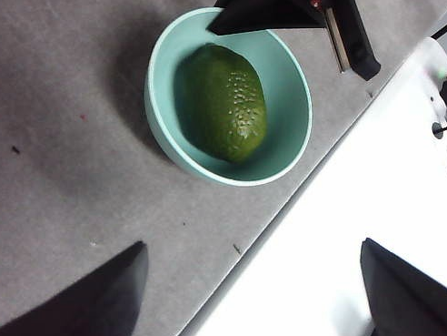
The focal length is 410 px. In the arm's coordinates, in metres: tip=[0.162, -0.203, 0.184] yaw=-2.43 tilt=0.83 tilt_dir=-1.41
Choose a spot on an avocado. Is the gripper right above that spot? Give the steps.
Avocado: pixel (223, 102)
Where the gripper would land: (128, 273)
Gap right in the image: about 0.037 m
Gap up in the image: about 0.103 m
Image right, in the arm's axes = (cos(yaw), sin(yaw)) = (cos(-2.43), sin(-2.43)) = (-0.757, -0.653)
Image up, in the arm's axes = (-sin(yaw), cos(yaw)) = (0.653, -0.757)
Move = gap right * image right + gap up * image up = 0.037 * (-0.757, -0.653) + 0.103 * (0.653, -0.757) = (0.039, -0.102) m
New position = tip + move = (0.162, -0.203) + (0.039, -0.102) = (0.201, -0.305) m
Length of the move = sqrt(0.039^2 + (-0.102)^2) = 0.109 m
Lined up (within 0.02 m)? 0.109 >= 0.02, so no
